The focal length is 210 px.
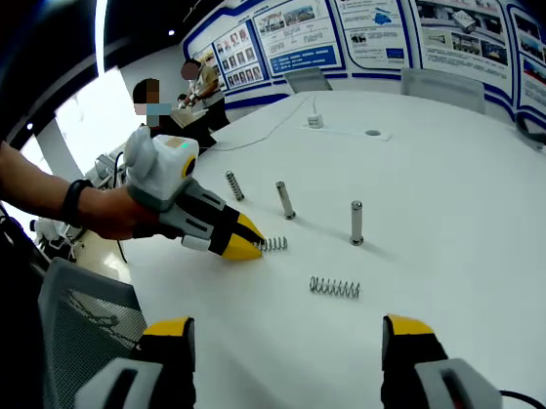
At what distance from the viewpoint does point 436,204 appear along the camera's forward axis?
228 mm

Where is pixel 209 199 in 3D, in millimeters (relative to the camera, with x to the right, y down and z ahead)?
(-81, -7, 253)

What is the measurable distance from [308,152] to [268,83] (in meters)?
2.888

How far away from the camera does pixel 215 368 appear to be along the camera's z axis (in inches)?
6.01

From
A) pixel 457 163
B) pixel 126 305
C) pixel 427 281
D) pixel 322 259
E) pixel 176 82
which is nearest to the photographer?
pixel 427 281

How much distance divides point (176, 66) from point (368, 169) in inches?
202.15

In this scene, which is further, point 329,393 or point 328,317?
point 328,317

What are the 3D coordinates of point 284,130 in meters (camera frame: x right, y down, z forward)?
(0.033, -0.230, 0.606)

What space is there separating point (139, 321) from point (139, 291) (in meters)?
0.052

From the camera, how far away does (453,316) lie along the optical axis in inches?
4.57

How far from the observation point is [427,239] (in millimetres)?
194

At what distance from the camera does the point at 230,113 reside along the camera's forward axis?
3864 millimetres

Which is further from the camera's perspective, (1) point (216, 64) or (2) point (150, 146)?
(1) point (216, 64)

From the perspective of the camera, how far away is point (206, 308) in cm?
21.4

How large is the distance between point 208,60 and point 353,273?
4426 millimetres

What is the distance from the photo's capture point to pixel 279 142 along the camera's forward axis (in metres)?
0.539

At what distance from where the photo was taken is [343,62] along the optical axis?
1.786 metres

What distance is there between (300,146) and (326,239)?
0.963 ft

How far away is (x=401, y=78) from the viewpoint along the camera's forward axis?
711mm

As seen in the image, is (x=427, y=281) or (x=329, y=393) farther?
(x=427, y=281)

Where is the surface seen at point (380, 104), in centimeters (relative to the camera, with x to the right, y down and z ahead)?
(39.5, -39.1, 63.9)

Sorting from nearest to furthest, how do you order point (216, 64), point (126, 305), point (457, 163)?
point (126, 305), point (457, 163), point (216, 64)

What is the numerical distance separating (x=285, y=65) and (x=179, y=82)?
9.498 ft
